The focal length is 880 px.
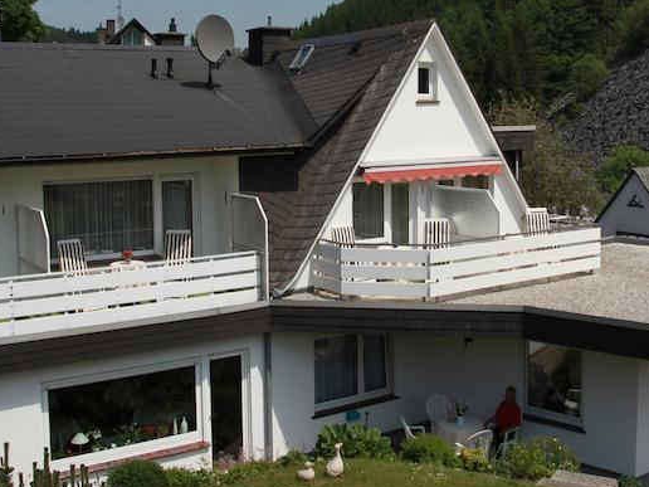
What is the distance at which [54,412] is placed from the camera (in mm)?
14656

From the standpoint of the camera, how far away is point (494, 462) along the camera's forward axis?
50.0 ft

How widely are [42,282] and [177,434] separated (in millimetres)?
3729

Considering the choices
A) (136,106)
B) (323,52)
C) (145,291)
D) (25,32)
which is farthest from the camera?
(25,32)

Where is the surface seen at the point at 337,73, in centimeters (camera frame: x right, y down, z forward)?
(31, -394, 2010)

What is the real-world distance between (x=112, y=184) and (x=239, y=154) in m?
2.57

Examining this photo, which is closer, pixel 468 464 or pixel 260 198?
pixel 468 464

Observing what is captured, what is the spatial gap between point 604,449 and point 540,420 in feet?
4.44

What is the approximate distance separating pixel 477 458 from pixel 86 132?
9.07m

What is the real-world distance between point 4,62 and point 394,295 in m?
9.23

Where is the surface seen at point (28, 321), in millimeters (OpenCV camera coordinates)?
(-4616, 1199, 13897)

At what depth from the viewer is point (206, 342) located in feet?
51.6

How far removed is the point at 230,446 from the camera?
53.0 ft

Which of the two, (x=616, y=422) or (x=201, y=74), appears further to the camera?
(x=201, y=74)

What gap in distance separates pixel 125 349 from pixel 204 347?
1.60m

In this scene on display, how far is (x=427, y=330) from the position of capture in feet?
52.4

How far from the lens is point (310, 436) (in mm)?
16716

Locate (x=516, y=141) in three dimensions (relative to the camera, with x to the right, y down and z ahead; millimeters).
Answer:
(4719, -2511, 21406)

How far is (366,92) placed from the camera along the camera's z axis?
61.3ft

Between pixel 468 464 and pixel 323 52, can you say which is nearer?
pixel 468 464

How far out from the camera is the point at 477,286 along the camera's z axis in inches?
669

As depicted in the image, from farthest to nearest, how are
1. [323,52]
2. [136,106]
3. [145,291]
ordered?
[323,52], [136,106], [145,291]

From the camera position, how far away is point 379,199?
18864 mm
